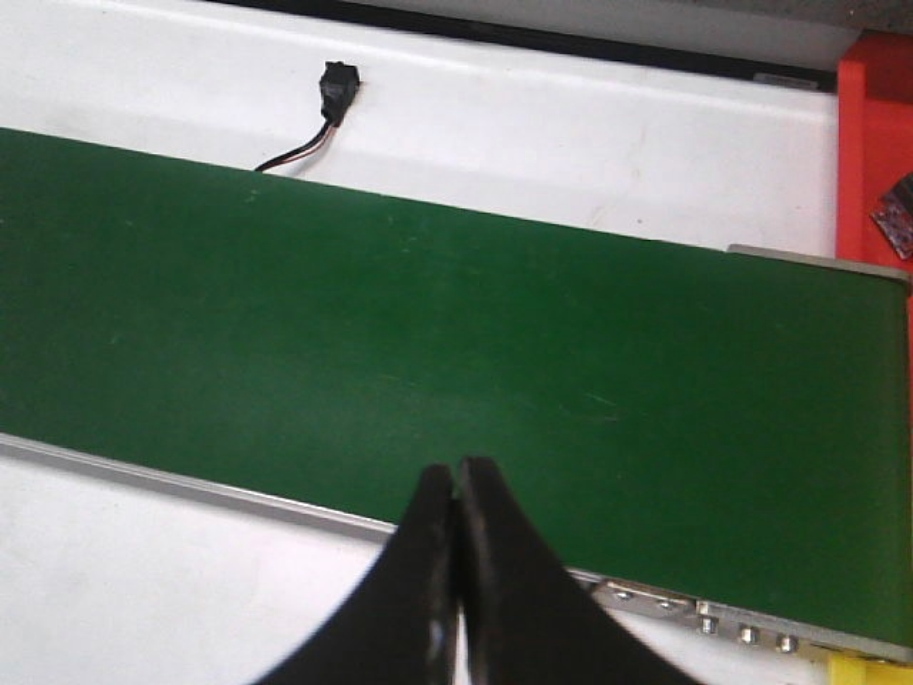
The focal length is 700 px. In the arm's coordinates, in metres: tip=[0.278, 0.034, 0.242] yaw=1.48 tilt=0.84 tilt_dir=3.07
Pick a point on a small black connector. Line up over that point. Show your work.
Small black connector: pixel (340, 82)
Going straight down, the gripper lands at: (483, 618)
Offset right in the image ≈ -0.079 m
Offset up in the image ≈ 0.315 m
Image right, in the arm's axes = (cos(yaw), sin(yaw)) = (cos(1.48), sin(1.48)) = (0.091, 0.996)
Image up, in the arm's axes = (-sin(yaw), cos(yaw)) = (-0.996, 0.091)
Move = offset right * image right + offset up * image up = -0.079 * (0.091, 0.996) + 0.315 * (-0.996, 0.091) = (-0.321, -0.050) m
Target = tip + move = (0.278, 0.034) + (-0.321, -0.050) = (-0.043, -0.016) m
Distance to move = sqrt((-0.321)^2 + (-0.050)^2) = 0.325 m
Lined up already (within 0.02 m)? 0.325 >= 0.02, so no
